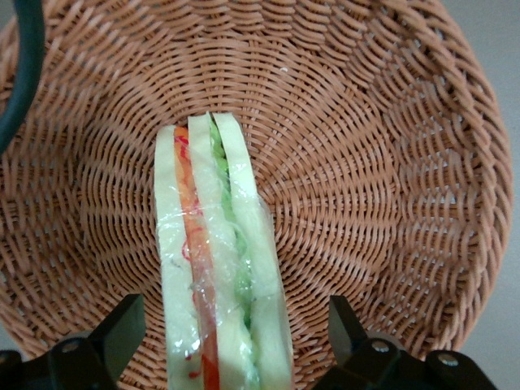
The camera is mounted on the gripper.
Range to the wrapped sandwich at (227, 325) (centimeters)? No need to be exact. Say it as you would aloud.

Twelve centimetres.

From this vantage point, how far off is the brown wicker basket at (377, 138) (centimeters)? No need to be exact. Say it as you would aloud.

Nineteen centimetres.

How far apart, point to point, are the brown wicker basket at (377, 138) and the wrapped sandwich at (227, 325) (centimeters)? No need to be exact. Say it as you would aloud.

Fourteen centimetres.

